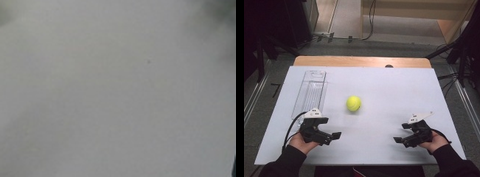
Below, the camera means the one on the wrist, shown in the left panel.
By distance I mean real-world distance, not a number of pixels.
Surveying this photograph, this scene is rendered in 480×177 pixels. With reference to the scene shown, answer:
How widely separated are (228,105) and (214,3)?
12.8 cm

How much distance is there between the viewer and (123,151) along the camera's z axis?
196 mm

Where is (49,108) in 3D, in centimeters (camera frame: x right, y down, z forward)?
(-4.1, 1.2, 18.6)

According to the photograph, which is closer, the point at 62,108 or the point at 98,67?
the point at 62,108

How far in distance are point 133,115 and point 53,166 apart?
0.070 m

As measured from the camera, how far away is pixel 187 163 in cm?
21.6

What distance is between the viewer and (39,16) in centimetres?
22.4

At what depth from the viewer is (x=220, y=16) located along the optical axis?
341 mm

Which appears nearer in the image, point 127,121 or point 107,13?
point 127,121

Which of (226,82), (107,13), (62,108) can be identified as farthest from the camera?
(226,82)

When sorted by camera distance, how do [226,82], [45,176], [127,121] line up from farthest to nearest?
1. [226,82]
2. [127,121]
3. [45,176]

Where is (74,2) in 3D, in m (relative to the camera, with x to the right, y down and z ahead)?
(-0.035, -0.068, 0.250)

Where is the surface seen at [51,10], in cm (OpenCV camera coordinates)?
(-5.0, -5.8, 23.3)

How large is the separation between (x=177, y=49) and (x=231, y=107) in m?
0.062

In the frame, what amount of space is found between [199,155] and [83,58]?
10.3cm

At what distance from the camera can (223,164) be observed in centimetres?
23.2

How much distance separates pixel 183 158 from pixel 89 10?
0.131 metres

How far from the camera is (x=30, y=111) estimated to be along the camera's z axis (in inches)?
7.03

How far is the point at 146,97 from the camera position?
23.2 centimetres

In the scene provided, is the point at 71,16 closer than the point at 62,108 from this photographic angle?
No

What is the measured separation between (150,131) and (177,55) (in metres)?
0.085

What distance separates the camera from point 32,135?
0.559 ft

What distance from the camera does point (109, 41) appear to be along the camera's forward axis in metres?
0.245
